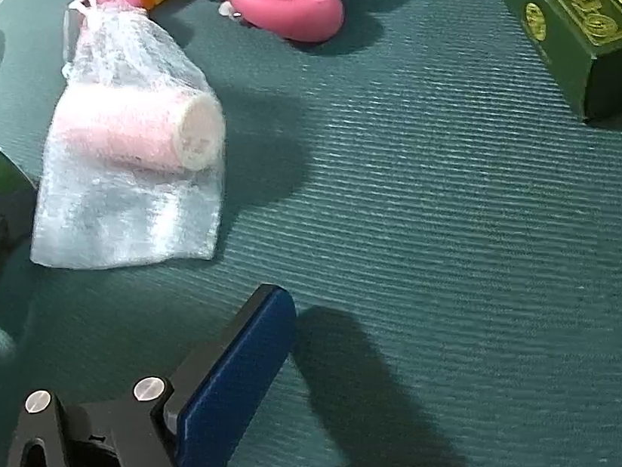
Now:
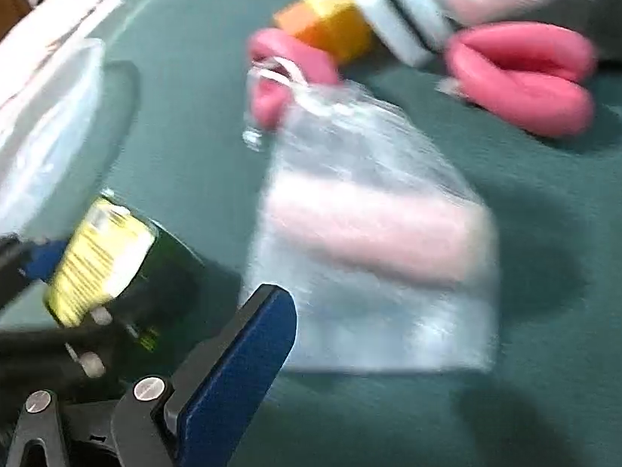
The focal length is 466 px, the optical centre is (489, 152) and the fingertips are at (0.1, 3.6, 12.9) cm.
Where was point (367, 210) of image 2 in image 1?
[114, 105]
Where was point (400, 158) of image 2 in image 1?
[145, 58]
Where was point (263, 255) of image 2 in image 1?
[53, 164]
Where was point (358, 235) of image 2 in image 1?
[107, 129]
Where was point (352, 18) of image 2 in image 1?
out of view
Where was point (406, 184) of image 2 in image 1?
[143, 77]
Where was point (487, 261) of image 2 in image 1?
[206, 146]
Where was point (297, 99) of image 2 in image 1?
[87, 22]
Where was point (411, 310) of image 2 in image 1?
[150, 201]
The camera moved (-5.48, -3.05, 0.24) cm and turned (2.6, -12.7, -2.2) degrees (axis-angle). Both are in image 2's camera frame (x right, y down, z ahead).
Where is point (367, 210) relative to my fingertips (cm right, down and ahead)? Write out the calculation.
Same point in image 1: (114, 105)
Lens distortion: too large to triangulate
Estimated depth ≈ 13.3 cm
Right of the camera = (x - centre x) · depth / focal length = (367 - 489) · 13.3 / 466 = -3.5 cm
Down from the camera = (y - centre y) · depth / focal length = (210 - 152) · 13.3 / 466 = 1.7 cm
Offset = (right, down, depth) - fingertips = (-3.5, 1.7, 13.3) - (0.1, 3.6, 12.9) = (-3.6, -1.9, 0.4) cm
Between the fingers? maybe
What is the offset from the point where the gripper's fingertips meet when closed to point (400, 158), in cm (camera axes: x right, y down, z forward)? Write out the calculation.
Same point in image 1: (145, 58)
Lens distortion: too large to triangulate
Estimated depth ≈ 13.5 cm
Right of the camera = (x - centre x) · depth / focal length = (400 - 489) · 13.5 / 466 = -2.6 cm
Down from the camera = (y - centre y) · depth / focal length = (158 - 152) · 13.5 / 466 = 0.2 cm
Offset = (right, down, depth) - fingertips = (-2.6, 0.2, 13.5) - (0.1, 3.6, 12.9) = (-2.7, -3.4, 0.6) cm
Between the fingers? no
